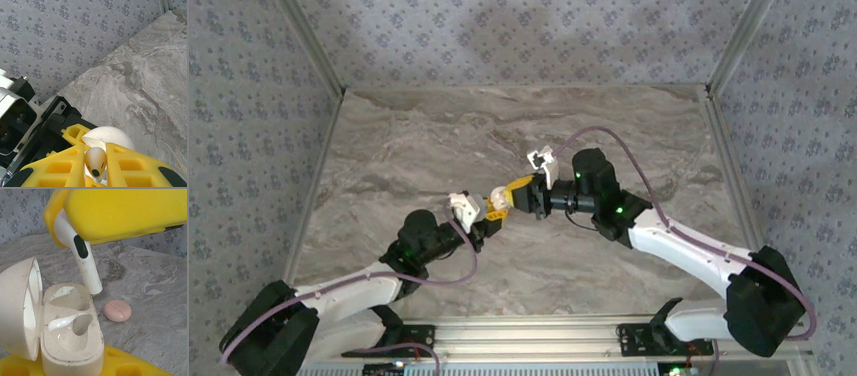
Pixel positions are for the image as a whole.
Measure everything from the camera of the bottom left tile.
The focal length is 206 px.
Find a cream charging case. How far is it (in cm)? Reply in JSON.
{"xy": [70, 355], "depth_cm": 5.9}
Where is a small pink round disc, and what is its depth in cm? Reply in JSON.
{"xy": [117, 310], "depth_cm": 36.6}
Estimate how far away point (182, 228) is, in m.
0.635
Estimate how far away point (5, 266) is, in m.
0.554
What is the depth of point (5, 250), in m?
0.646
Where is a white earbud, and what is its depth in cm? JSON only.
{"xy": [85, 261], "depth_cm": 7.8}
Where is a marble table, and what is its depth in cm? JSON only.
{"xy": [180, 306], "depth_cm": 40.6}
